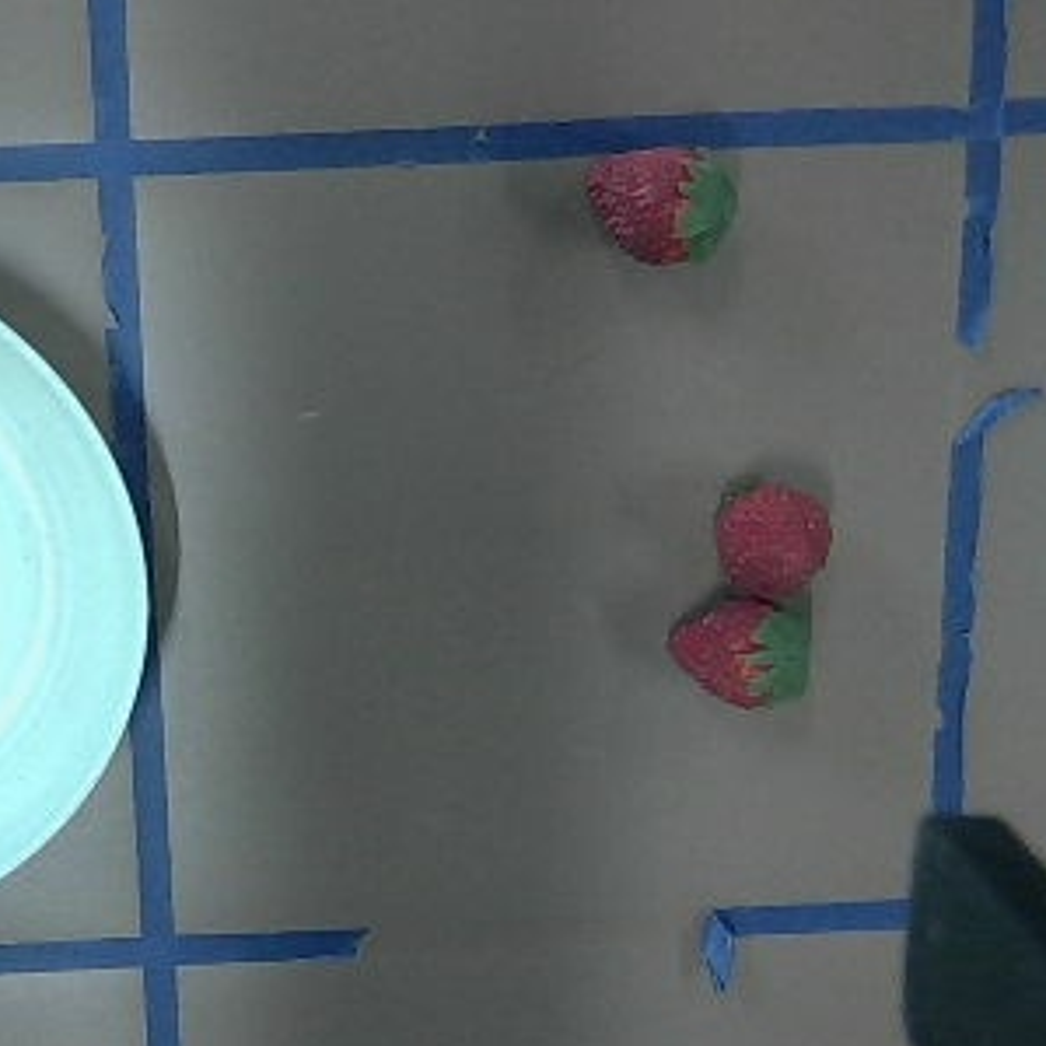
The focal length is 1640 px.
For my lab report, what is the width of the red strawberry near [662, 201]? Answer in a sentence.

The real width of the red strawberry near [662, 201] is roughly 3.7 centimeters.

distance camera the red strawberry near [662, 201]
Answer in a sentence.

The estimated depth of the red strawberry near [662, 201] from the camera is 41.9 centimeters.

